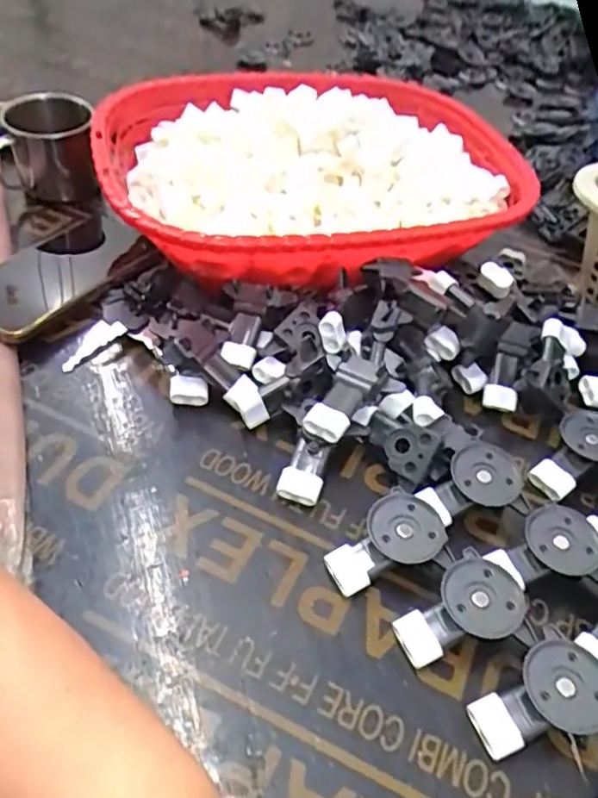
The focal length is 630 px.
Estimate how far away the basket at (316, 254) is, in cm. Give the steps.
Opposite edges: (97, 178), (537, 178)
Physical span ≈ 38.8 cm
Apparent span = 537 - 97 = 440 px
Depth = focal length × physical span / apparent span = 630 × 38.8 / 440 = 55.6 cm
